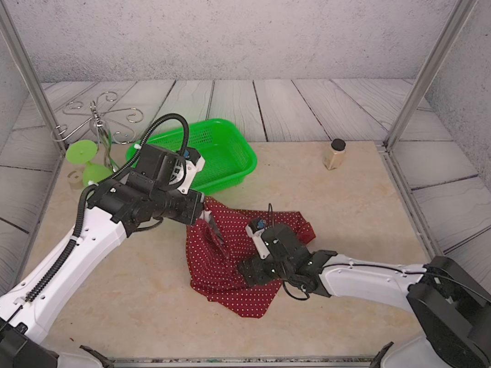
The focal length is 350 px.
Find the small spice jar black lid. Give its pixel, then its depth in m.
(332, 161), 1.124 m
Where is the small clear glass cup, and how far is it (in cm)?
(75, 181), 99.9 cm
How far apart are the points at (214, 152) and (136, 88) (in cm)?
33.5
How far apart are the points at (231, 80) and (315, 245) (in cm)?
55.3
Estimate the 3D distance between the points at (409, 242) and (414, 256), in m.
0.041
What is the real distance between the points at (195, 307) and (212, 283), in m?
0.074
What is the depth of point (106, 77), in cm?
107.4
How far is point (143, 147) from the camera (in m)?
0.579
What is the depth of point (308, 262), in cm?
67.5
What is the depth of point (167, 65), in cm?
104.7
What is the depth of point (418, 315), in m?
0.463
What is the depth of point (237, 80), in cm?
108.4
